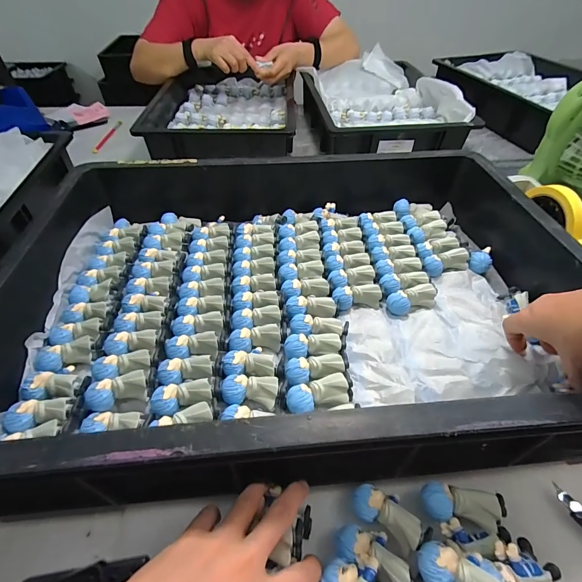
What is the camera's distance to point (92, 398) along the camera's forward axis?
28.9 centimetres

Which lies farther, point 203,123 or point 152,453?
point 203,123

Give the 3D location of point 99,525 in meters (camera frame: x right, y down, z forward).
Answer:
(-0.164, 0.201, 0.280)

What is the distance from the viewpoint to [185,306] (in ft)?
1.217

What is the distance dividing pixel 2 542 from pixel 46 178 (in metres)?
0.477

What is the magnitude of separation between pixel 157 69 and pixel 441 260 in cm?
82.8

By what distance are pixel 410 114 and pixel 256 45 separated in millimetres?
505

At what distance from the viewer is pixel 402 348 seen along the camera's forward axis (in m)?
0.362

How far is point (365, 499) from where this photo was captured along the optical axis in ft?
0.874

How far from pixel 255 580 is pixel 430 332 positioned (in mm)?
281

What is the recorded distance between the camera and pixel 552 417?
215 mm

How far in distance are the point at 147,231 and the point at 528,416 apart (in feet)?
1.536

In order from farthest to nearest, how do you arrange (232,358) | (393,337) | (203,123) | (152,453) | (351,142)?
(203,123) → (351,142) → (393,337) → (232,358) → (152,453)

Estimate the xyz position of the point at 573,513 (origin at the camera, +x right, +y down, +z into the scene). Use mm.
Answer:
(238, 187, 275)

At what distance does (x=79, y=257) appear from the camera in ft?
1.355

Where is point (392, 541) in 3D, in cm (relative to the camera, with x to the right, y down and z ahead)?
(8.1, 19.9, 26.0)

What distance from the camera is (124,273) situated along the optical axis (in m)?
0.405

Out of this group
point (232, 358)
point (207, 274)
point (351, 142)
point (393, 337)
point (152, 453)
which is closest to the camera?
point (152, 453)

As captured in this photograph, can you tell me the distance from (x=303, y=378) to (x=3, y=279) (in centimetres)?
29.3

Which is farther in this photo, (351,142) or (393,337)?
(351,142)

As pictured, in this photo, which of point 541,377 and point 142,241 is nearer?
point 541,377

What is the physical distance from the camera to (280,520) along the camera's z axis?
8.64 inches

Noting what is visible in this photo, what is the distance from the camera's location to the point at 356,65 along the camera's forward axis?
2.940 ft
